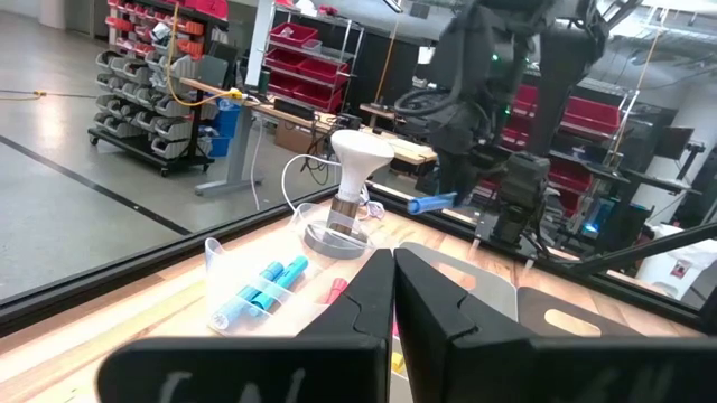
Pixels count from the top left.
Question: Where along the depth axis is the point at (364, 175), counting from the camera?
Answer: Roughly 531 mm.

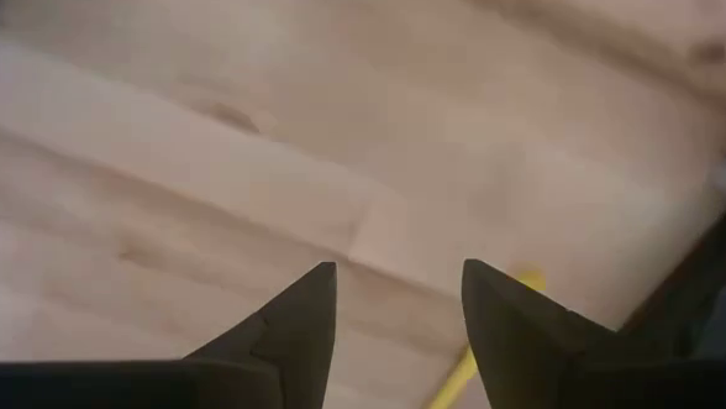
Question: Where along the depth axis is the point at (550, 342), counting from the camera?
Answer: Roughly 65 mm.

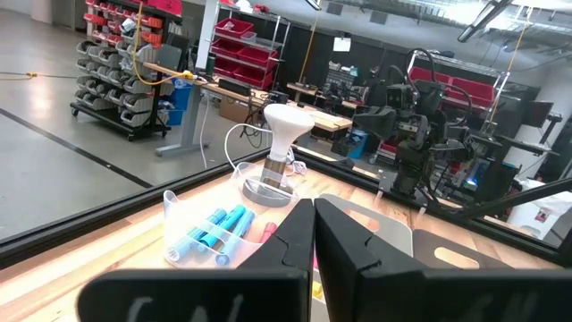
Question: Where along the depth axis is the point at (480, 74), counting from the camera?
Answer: Roughly 4037 mm.

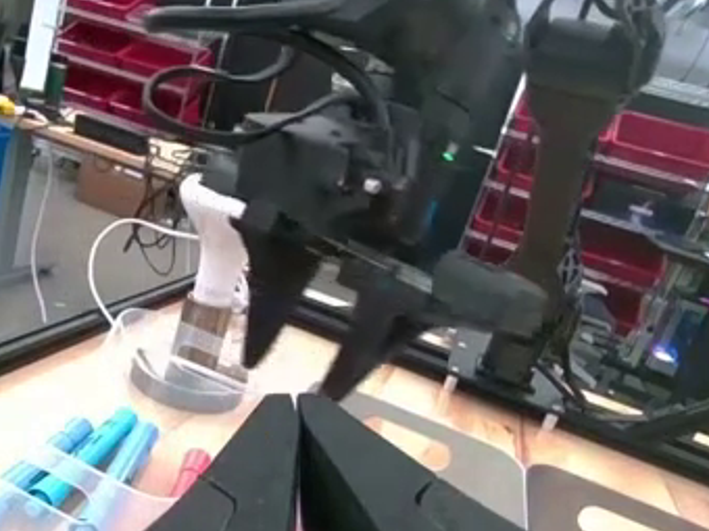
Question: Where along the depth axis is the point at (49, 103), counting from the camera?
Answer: Roughly 2650 mm.

